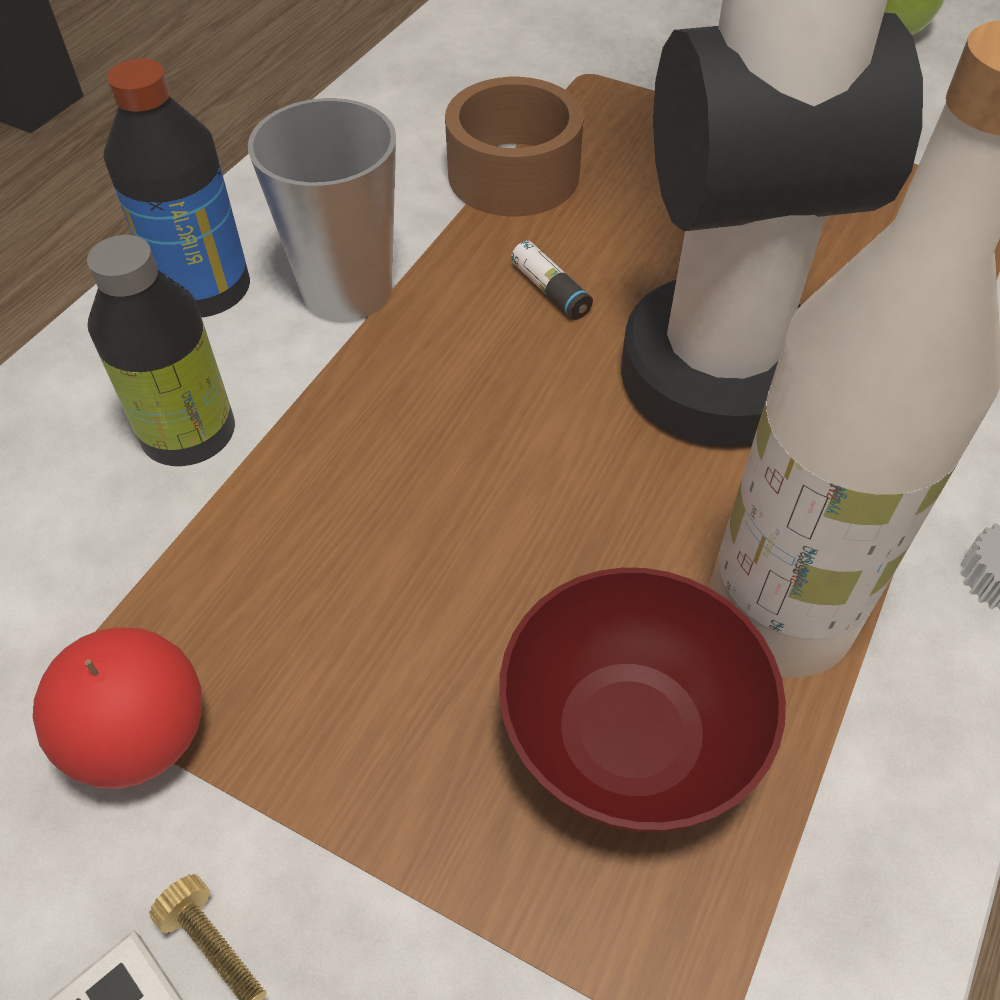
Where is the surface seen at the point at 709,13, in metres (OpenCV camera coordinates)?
(0.180, -0.419, 0.866)

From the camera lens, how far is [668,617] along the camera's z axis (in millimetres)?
483

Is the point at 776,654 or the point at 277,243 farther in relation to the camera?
the point at 277,243

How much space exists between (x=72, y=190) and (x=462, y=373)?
1969 mm

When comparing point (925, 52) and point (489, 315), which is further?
point (925, 52)

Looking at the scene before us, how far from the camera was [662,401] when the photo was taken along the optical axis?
1.855 ft

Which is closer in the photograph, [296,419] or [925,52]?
[296,419]

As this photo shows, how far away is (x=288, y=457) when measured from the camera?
576 millimetres

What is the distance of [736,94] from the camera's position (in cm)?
42.5

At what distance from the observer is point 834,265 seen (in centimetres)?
67.1

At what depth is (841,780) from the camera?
46.3cm

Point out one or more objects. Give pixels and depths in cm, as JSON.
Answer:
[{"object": "bowl", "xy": [642, 699], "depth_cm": 48.1}, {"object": "bolt", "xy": [203, 933], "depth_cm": 40.9}]

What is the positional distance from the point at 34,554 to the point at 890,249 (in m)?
0.446

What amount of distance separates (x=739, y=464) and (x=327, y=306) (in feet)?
0.888

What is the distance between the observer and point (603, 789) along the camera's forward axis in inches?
17.86

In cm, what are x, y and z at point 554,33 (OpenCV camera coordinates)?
(4.6, -39.3, 84.8)

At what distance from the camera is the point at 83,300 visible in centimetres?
65.6

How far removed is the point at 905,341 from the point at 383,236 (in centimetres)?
35.5
